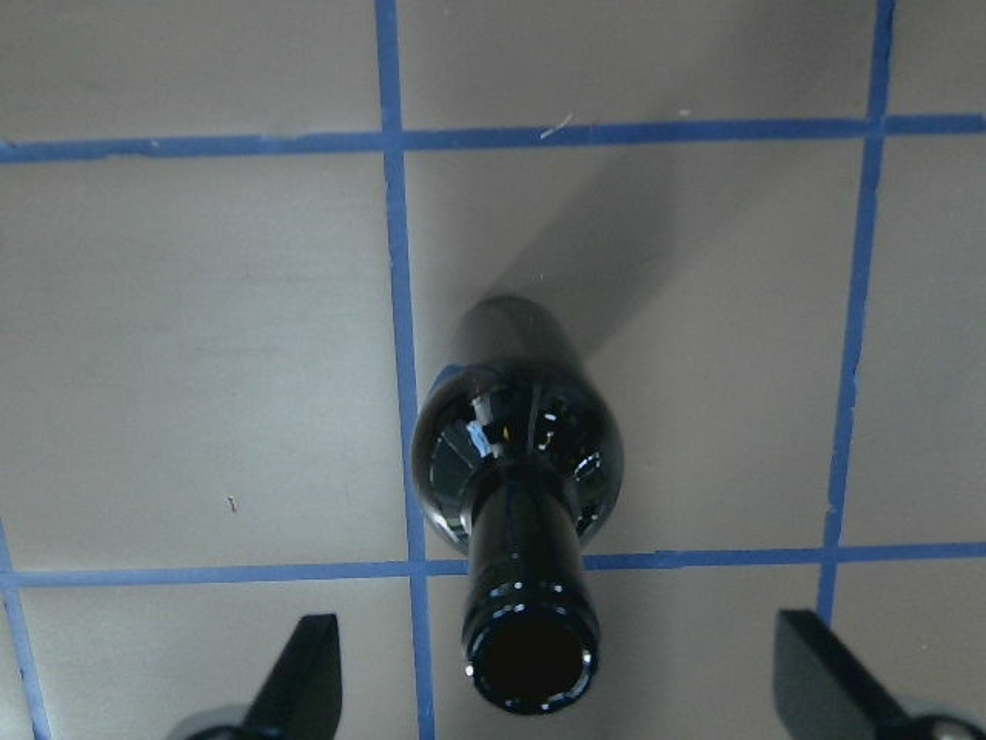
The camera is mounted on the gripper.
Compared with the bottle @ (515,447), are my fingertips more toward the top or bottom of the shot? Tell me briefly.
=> The fingertips are nearer the bottom of the shot than the bottle @ (515,447).
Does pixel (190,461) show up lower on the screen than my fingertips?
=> No.
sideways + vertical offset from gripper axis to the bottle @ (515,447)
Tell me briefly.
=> Roughly 0.3 inches left and 1.1 inches up.
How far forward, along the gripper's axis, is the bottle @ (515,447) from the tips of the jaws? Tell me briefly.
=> About 2.4 inches along the axis.
